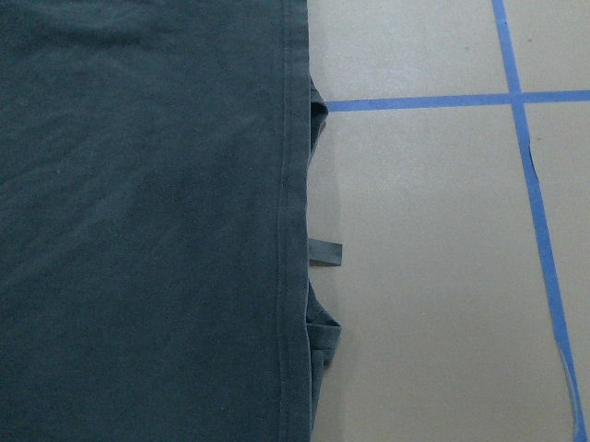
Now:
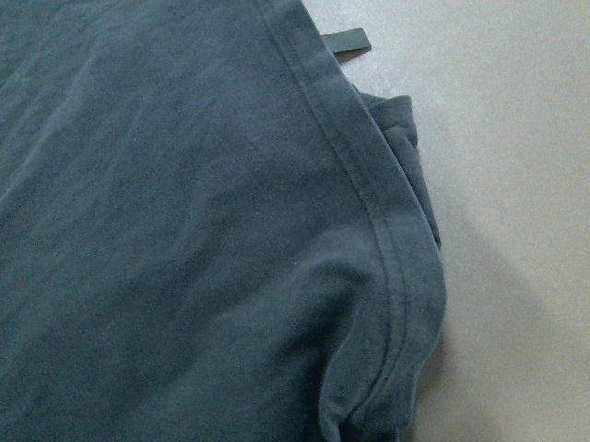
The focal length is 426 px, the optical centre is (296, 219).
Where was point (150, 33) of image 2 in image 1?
[196, 171]
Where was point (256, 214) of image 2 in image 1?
[212, 362]
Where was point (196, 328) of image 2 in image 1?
[147, 423]
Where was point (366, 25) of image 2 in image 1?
[344, 246]
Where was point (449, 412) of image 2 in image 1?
out of view
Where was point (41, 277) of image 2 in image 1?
[60, 336]
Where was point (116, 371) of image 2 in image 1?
[89, 427]
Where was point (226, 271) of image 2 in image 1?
[179, 393]
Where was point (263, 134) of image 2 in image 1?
[239, 305]
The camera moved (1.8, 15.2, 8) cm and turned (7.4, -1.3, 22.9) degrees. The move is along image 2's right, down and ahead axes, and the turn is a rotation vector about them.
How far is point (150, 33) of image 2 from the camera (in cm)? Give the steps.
In image 1: (196, 171)
Lens distortion: small
Corrected for the turn = (196, 171) rotated by (-7.4, 1.3, -22.9) degrees = (206, 265)
Parallax in y = 265 - 33 = 232 px
Pixels from centre = 265 - 219 = 46 px
Depth = (focal length * move down - pixels from centre * move ahead) / parallax = (426 * 15.2 - 46 * 8) / 232 = (6475.2 - 368) / 232 = 6107.2 / 232 = 26.3 cm
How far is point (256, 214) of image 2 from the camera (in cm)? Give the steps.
In image 1: (212, 362)
Lens distortion: small
Corrected for the turn = (212, 362) rotated by (-7.4, 1.3, -22.9) degrees = (294, 446)
Parallax in y = 446 - 214 = 232 px
Pixels from centre = 446 - 219 = 227 px
Depth = (focal length * move down - pixels from centre * move ahead) / parallax = (426 * 15.2 - 227 * 8) / 232 = (6475.2 - 1816) / 232 = 4659.2 / 232 = 20.1 cm
